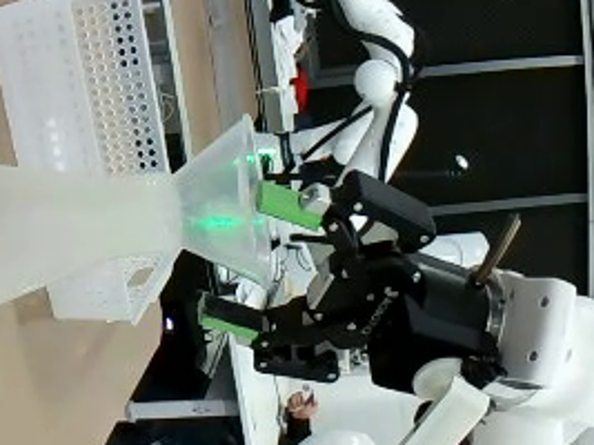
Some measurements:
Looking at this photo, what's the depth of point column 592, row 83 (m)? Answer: About 4.428 m.
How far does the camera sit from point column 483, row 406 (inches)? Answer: Roughly 16.1 in from the viewpoint.
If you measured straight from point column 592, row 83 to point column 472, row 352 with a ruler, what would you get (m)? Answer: I'd say 4.375 m.
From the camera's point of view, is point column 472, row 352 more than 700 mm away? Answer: no
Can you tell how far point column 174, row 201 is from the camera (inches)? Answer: Point column 174, row 201 sits about 17.7 in away.
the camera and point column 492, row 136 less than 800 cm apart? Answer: yes
